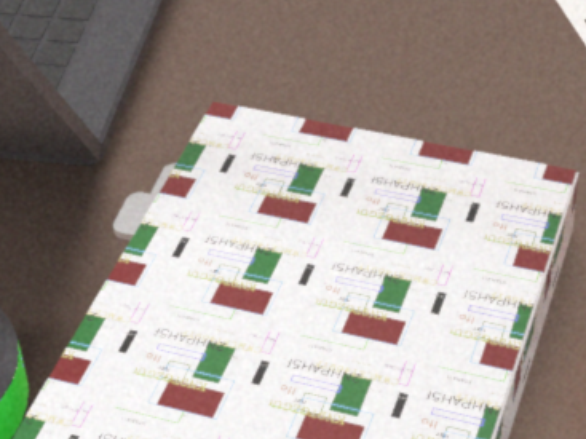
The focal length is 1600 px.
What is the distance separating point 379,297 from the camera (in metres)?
0.622

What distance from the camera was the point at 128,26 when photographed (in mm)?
797

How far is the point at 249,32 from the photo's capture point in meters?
0.809

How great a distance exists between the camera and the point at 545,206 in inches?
25.85

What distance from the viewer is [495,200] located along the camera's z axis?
66.1cm
